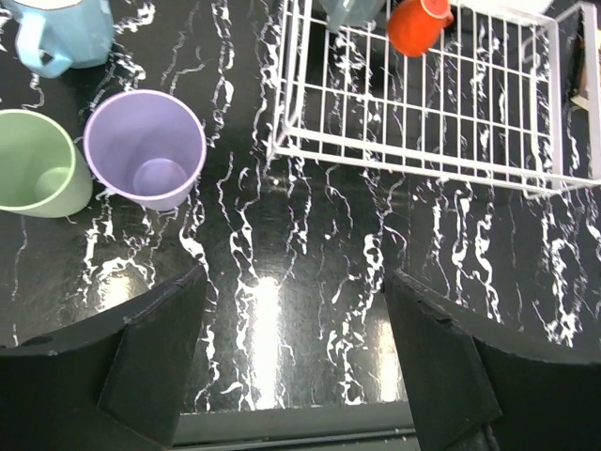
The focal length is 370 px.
(1) Hey, is the light blue mug within 0.17 m of your fingertips right now?
Solution: no
(2) does the green cup at <44, 173> fall within 0.78 m of gripper tips
Solution: yes
(3) How far should you strafe to line up with the purple cup at <145, 143>? Give it in metres.
Solution: left 0.154 m
(4) How far does the hand need to go straight ahead to be even with the purple cup at <145, 143>? Give it in metres.
Solution: 0.214 m
